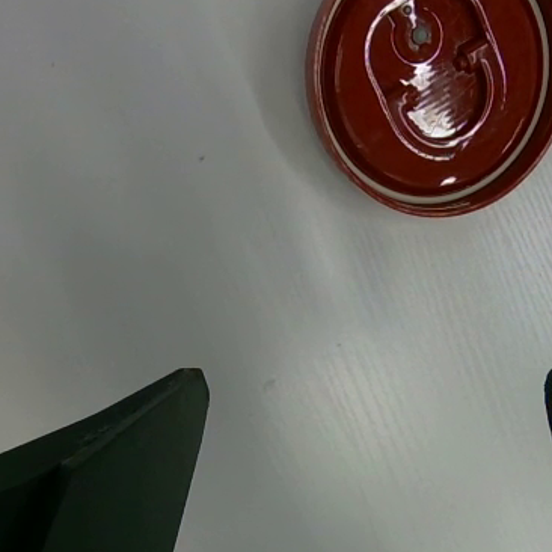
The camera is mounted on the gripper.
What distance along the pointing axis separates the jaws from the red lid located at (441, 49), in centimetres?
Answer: 16.3
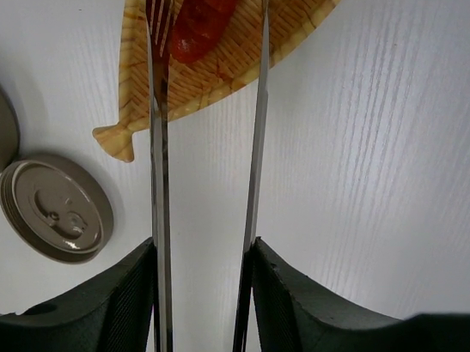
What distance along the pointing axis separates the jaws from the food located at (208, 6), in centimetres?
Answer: 11.6
